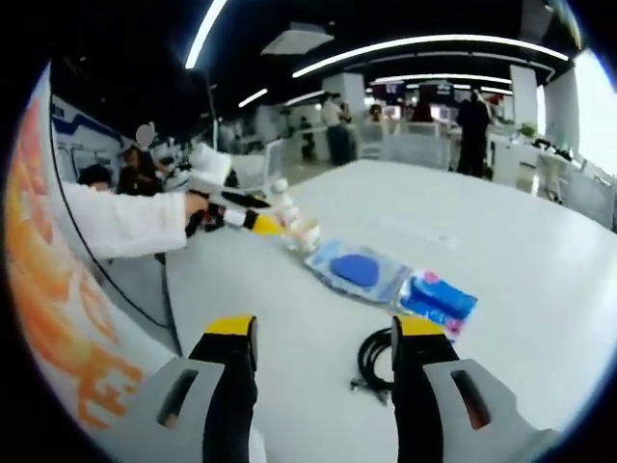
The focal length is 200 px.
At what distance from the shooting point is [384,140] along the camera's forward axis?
1.154m

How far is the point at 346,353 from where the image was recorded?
0.861ft

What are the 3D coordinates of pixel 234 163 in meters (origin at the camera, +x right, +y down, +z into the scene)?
(-1.102, -0.806, 2.398)

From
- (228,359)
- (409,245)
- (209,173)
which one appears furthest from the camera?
(409,245)

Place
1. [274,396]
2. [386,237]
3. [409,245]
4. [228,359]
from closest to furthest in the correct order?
[228,359] < [274,396] < [409,245] < [386,237]

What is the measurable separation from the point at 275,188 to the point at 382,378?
42.4 centimetres

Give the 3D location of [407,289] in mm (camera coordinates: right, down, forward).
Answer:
(150, 110, 317)

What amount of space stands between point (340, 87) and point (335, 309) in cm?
504.0

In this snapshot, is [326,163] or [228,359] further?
[326,163]

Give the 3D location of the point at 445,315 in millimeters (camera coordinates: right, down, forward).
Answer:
(205, 147, 264)

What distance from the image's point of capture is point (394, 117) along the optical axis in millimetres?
3117

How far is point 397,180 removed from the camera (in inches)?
32.18

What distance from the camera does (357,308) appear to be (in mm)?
334

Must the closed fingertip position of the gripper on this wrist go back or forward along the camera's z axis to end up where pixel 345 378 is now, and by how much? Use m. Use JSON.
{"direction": "forward", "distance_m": 0.098}

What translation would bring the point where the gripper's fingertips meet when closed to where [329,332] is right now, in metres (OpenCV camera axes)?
(0.004, 0.118, 0.174)

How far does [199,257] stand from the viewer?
0.559 m

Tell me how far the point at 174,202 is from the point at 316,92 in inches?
198.36

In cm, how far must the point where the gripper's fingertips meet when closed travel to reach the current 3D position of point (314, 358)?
19.9

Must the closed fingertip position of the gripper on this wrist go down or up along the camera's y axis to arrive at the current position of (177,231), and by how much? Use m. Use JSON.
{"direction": "up", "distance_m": 0.046}

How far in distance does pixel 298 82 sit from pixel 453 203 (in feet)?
16.200

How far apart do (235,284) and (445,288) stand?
0.442 meters

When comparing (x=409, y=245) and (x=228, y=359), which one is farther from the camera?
(x=409, y=245)

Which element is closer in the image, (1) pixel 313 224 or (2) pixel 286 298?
(2) pixel 286 298

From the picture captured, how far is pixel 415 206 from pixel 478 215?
0.716ft

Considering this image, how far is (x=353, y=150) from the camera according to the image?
3.647 metres

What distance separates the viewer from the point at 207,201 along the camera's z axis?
29.4 centimetres

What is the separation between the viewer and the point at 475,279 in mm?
314
